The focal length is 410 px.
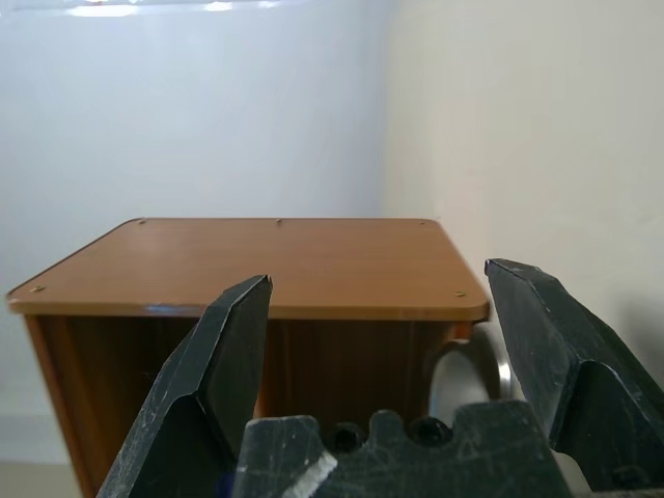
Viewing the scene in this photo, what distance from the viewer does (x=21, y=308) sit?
369 mm

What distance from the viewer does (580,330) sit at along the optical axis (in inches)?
2.94

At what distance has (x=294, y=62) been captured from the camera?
80.0 centimetres

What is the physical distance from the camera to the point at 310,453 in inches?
2.39

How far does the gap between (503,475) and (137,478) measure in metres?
0.052

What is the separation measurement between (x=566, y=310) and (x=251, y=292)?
0.223ft

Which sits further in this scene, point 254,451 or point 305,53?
point 305,53

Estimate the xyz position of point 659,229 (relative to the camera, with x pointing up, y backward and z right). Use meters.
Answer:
(0.007, -0.130, 0.107)

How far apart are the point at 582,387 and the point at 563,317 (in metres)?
0.013

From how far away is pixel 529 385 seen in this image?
8.6 cm

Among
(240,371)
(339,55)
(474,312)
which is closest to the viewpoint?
(240,371)

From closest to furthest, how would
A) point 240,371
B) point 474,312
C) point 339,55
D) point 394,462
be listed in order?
point 394,462 < point 240,371 < point 474,312 < point 339,55

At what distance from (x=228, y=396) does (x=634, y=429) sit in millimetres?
67

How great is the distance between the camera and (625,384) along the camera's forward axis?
0.064m

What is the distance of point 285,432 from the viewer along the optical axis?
64 millimetres

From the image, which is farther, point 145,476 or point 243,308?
point 243,308

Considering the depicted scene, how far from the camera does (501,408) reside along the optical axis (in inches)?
2.54

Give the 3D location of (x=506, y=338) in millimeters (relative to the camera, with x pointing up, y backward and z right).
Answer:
(-23, -105, 46)

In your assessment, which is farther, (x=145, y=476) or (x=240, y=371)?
(x=240, y=371)

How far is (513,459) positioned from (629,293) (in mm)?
120

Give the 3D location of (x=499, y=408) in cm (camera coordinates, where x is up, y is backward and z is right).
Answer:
(-2.5, -6.5, 2.8)

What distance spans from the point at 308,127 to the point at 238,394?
801 millimetres

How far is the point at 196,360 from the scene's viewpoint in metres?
0.074
